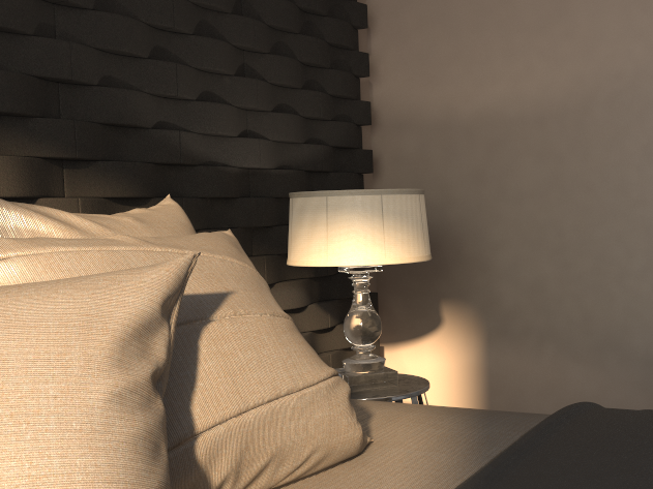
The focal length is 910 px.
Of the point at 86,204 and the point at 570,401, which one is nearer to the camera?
the point at 86,204

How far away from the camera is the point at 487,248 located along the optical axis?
3738mm

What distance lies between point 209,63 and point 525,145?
53.6 inches

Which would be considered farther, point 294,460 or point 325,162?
point 325,162

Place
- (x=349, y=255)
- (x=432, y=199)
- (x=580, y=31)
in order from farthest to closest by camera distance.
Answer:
1. (x=432, y=199)
2. (x=580, y=31)
3. (x=349, y=255)

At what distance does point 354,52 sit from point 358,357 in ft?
4.60

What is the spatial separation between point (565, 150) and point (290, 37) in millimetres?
1147

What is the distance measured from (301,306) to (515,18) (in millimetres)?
1450

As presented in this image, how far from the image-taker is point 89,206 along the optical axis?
2.50m

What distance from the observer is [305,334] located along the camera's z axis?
3370 millimetres

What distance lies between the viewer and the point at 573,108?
3513mm

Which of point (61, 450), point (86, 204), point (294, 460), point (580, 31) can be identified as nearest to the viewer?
point (61, 450)

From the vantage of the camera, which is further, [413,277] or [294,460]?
[413,277]

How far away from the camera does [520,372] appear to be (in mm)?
3689

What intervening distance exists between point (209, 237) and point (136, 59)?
1222mm

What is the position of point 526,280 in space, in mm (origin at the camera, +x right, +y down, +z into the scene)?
(813, 148, 3654)

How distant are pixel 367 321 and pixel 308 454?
151 cm

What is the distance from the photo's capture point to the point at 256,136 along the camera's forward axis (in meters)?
3.20

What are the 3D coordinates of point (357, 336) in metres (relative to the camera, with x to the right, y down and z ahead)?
(0.10, 0.29, 2.91)

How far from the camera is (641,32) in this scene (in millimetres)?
3356

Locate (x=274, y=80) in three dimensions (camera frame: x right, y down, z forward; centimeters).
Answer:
(-17, -57, 325)

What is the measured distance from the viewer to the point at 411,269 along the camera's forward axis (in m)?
3.93

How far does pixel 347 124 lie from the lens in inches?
143
